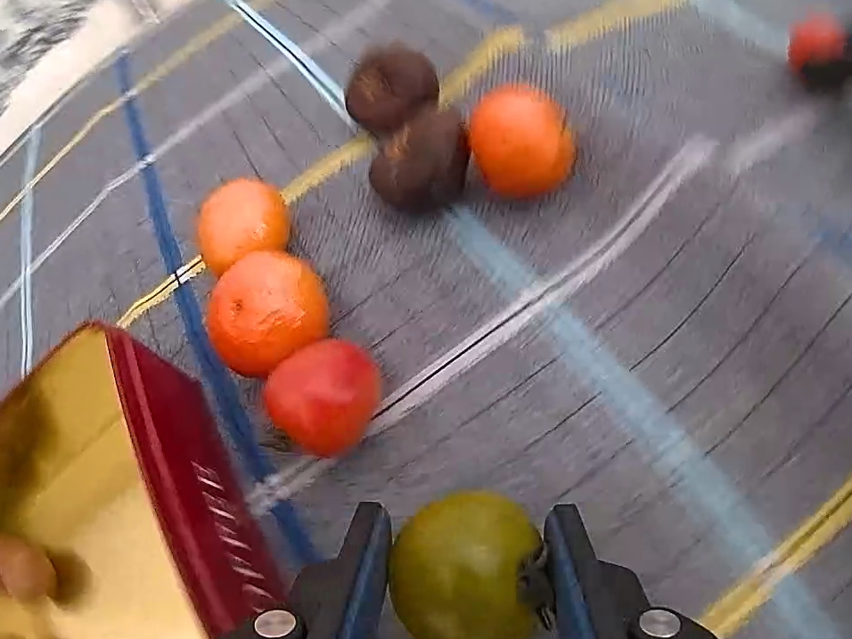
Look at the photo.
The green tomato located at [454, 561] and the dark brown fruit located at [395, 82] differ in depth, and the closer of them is the green tomato.
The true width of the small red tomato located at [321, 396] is 2.9 cm.
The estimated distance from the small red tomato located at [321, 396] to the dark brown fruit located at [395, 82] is 13.8 cm.
